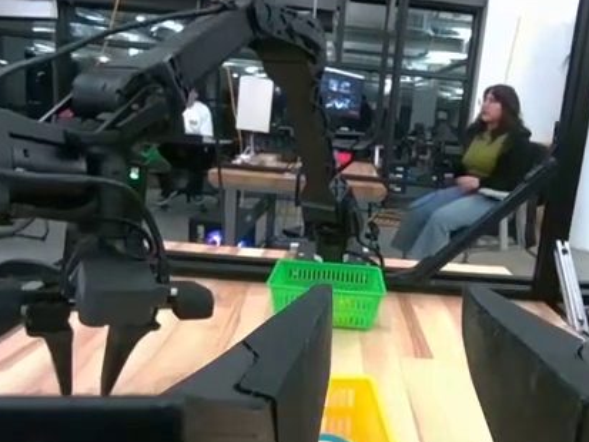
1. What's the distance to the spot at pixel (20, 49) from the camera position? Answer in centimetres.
512.4 cm.
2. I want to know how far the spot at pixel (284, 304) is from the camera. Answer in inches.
24.1 in.
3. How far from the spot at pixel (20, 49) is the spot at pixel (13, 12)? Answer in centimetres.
45.2 cm.
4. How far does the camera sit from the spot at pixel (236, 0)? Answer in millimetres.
492 mm.
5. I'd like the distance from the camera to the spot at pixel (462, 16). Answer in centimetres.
441.1 cm.
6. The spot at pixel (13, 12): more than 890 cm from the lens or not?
No.
